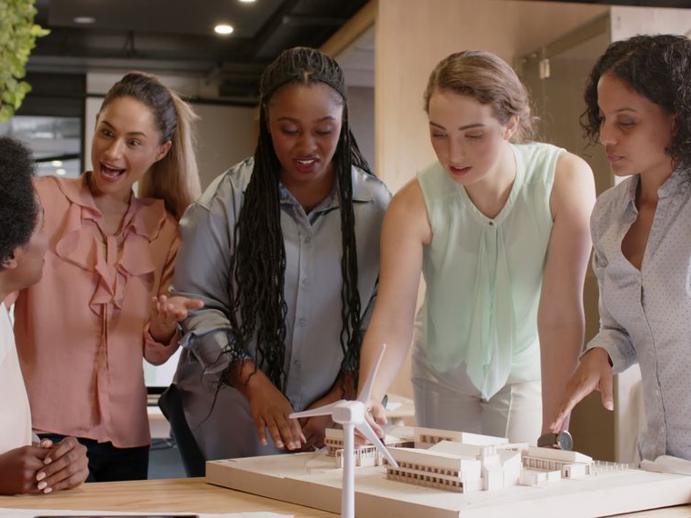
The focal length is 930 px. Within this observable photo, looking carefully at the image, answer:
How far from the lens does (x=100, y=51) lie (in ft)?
23.7

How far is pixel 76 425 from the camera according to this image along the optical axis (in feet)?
6.59

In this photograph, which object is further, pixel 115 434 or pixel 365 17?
pixel 365 17

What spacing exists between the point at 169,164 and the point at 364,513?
4.05 ft

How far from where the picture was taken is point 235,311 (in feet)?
6.68

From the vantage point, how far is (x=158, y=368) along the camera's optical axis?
4021mm

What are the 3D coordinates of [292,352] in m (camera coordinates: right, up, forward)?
(-0.12, -0.20, 2.04)

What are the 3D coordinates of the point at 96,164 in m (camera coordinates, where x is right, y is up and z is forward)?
(-0.58, 0.22, 2.14)

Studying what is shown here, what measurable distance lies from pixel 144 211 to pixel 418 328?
0.71 metres

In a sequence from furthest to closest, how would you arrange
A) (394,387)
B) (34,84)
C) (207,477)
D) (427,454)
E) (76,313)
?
(34,84), (394,387), (76,313), (207,477), (427,454)

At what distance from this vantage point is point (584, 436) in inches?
191

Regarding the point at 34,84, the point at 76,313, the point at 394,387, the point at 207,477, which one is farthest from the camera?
the point at 34,84

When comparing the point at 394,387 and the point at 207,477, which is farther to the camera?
the point at 394,387

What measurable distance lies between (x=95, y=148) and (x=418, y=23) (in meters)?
3.27

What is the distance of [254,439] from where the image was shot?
203 cm

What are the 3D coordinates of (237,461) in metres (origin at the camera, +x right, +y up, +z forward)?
(-0.19, -0.35, 1.63)

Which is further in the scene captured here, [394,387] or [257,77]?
[257,77]

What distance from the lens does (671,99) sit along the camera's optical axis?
1.72m

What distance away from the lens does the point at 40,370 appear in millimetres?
2011

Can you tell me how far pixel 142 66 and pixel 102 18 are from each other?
1637mm

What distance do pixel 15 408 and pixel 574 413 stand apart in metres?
3.82

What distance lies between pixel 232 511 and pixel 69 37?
641 cm

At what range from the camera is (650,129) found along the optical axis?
68.2 inches
